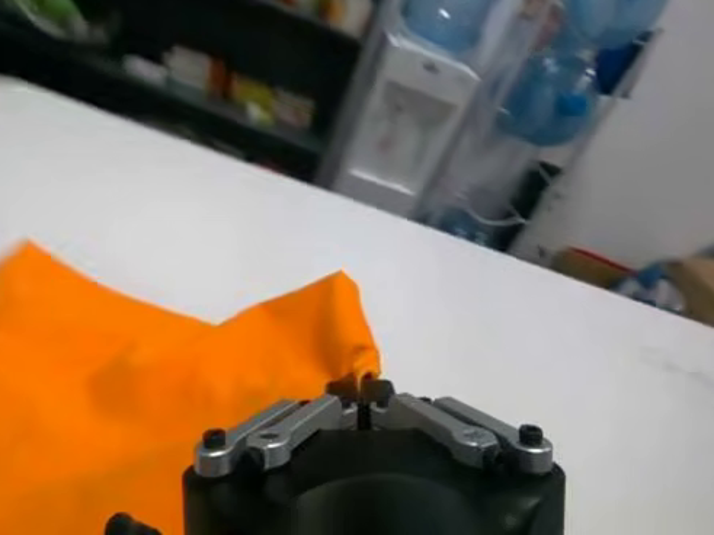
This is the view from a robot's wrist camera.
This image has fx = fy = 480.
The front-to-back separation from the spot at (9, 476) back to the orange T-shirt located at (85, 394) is 48 millimeters.
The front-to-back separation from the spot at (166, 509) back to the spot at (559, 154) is 1713 millimeters.
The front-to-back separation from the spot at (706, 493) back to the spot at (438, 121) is 1112 millimeters.
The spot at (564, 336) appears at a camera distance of 557 millimeters.
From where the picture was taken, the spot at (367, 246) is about 549 millimeters away.
